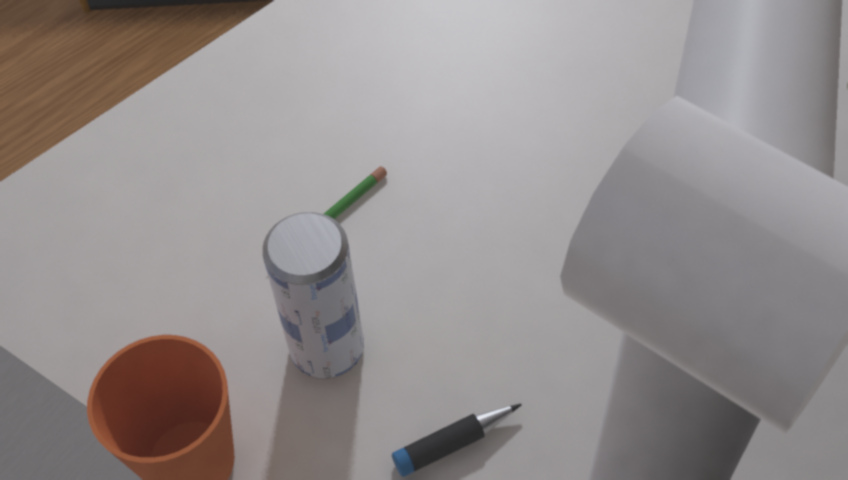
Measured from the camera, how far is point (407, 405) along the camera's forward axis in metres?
0.781

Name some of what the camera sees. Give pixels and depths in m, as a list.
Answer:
- marker (448,439): 0.748 m
- cup (164,410): 0.755 m

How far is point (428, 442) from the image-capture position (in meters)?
0.747

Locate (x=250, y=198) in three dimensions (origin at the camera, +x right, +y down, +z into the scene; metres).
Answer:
(-0.134, -0.032, 0.882)

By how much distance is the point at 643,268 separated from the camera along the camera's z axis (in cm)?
29.5

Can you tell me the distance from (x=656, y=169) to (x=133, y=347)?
1.567 ft

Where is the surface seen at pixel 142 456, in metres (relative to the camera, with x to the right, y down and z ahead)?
(-0.184, 0.141, 0.746)

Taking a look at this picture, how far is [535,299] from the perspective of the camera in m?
0.824

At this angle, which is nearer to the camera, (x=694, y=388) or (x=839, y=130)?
(x=694, y=388)

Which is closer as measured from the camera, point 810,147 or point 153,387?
point 810,147

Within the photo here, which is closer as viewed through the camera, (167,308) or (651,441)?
(651,441)

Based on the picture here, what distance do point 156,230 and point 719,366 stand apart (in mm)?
640

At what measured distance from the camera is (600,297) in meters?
0.309

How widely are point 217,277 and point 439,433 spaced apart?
21.2 cm

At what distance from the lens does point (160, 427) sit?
0.762 meters

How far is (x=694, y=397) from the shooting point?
333 millimetres

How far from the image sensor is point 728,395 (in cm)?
30.6

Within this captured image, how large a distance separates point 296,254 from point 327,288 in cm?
2.8
